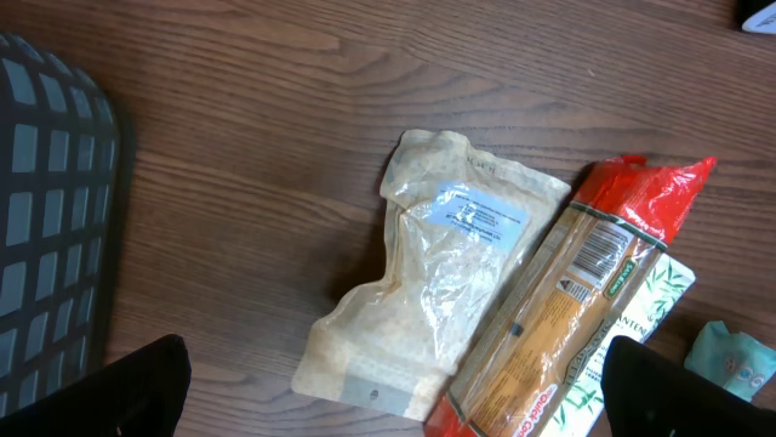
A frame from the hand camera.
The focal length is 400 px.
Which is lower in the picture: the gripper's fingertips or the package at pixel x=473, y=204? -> The gripper's fingertips are lower in the picture.
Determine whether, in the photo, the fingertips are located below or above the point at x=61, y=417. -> In the photo, the fingertips are above the point at x=61, y=417.
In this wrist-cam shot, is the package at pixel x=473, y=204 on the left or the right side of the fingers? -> Right for the package at pixel x=473, y=204.
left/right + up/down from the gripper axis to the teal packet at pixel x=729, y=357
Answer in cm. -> It's 27.4 centimetres right and 16.5 centimetres down.
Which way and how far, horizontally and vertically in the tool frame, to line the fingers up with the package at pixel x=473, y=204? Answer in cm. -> Move the gripper 6.1 centimetres right and 4.2 centimetres down.
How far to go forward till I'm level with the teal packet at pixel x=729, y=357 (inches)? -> Approximately 6.4 inches.
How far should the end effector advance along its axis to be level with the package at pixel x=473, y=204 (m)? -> 0.188 metres ahead.
